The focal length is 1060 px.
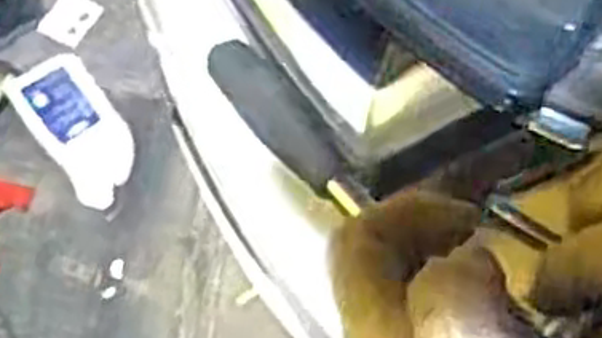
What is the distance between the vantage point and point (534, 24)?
634mm

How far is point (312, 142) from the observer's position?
41.1 centimetres

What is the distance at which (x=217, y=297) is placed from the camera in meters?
1.615

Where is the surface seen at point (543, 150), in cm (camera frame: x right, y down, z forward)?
(14.3, -1.1, 61.5)

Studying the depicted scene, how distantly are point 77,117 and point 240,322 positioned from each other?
426 mm

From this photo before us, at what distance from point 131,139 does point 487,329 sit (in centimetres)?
145.0

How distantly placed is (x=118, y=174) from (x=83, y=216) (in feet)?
0.277

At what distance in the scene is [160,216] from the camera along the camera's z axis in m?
1.685

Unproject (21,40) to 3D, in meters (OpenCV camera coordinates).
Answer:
(-0.473, -0.219, 1.819)

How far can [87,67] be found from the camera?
1.828 m

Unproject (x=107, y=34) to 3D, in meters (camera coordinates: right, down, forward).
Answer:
(-0.342, -0.241, 1.895)

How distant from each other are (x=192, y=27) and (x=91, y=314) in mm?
818

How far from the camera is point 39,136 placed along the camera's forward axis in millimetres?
1712

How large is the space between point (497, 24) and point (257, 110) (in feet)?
0.857

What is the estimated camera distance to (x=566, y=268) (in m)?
0.341

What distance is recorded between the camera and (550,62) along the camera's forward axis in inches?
24.60

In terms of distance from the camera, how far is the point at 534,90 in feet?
2.049
